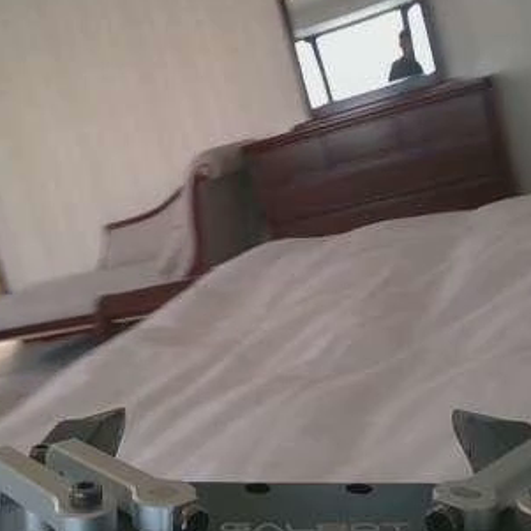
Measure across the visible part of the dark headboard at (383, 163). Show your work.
True size ≈ 113.8 cm
Opposite edges: (257, 195), (503, 134)
Size in pixels = √((503 - 257)² + (195 - 134)²) = 253 px
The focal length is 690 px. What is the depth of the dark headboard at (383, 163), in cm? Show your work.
Distance from the camera = focal length × true size / size in pixels = 690 × 113.8 / 253 = 310.4 cm
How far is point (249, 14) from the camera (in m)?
3.595
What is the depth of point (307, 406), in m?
0.684
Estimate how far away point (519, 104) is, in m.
3.263
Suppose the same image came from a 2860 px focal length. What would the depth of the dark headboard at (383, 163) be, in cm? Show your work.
Distance from the camera = focal length × true size / size in pixels = 2860 × 113.8 / 253 = 1286.4 cm
